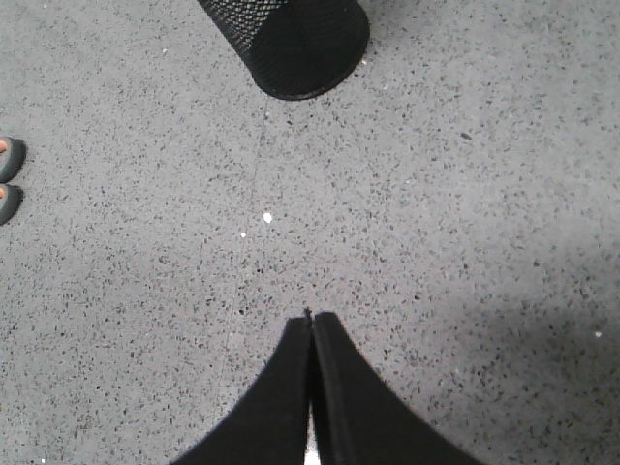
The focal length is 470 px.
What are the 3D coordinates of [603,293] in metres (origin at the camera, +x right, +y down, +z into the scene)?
(0.124, 0.030, 0.205)

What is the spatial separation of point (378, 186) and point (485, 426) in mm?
126

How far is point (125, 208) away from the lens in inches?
12.59

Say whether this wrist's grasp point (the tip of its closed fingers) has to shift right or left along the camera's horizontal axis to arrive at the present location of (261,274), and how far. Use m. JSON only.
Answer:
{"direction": "left", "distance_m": 0.030}

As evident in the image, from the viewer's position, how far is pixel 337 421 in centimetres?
7.1

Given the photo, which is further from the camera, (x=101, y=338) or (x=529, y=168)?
(x=101, y=338)

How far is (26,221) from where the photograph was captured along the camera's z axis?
35.0 centimetres

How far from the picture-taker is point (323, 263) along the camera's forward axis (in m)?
0.256

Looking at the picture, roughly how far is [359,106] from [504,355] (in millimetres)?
156

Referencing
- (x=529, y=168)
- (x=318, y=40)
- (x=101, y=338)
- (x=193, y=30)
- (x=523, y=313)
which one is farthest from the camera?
(x=193, y=30)

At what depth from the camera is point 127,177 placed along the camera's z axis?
1.080ft

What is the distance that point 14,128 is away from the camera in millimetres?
394

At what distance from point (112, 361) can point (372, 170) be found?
0.188 m

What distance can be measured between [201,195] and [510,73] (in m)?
0.192

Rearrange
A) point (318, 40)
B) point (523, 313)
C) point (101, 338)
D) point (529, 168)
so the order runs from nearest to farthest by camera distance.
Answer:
1. point (523, 313)
2. point (529, 168)
3. point (318, 40)
4. point (101, 338)

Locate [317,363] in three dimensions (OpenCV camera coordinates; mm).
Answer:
(1, 27, 92)

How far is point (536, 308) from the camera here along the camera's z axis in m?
0.211

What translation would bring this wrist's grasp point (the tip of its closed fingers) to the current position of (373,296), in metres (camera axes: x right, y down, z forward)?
(0.030, 0.006, 0.122)

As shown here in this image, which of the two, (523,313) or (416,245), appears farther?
(416,245)

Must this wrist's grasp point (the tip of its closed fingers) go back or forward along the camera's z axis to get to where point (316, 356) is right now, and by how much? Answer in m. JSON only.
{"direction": "back", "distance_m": 0.024}

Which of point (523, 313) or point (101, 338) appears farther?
point (101, 338)

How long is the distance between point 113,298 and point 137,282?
18mm

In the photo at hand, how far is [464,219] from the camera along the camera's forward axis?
236mm

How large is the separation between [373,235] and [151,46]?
0.241 metres

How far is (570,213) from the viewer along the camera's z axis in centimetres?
22.0

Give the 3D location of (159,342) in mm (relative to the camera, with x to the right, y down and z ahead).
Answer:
(-89, 69, 275)

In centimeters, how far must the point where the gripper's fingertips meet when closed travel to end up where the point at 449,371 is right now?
12.1
